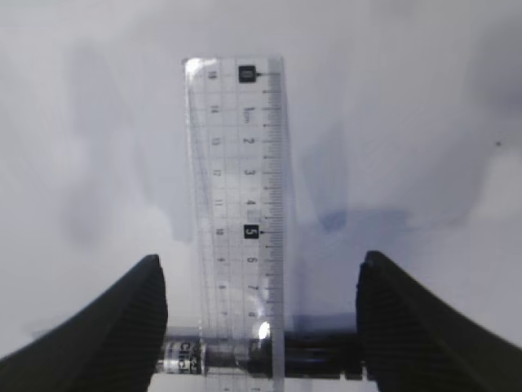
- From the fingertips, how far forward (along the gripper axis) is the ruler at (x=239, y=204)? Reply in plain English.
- For the fingertips to be even with the ruler at (x=239, y=204), the arm must advance 1.8 centimeters.
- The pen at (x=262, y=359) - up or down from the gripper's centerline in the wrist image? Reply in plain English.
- Seen from the hand camera, aiming at the pen at (x=262, y=359) calls for a shift down.
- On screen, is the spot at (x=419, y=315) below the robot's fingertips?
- Yes.
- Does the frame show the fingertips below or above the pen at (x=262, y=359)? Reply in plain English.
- The fingertips appear above the pen at (x=262, y=359) in the frame.
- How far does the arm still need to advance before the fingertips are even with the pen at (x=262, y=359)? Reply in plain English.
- Counting only the direction the gripper points, the pen at (x=262, y=359) is ahead of the jaw tips by 0.6 centimeters.
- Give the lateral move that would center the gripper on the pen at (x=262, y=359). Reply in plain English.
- Lining my fingers up with the pen at (x=262, y=359) takes a sideways move of 0.1 centimeters right.
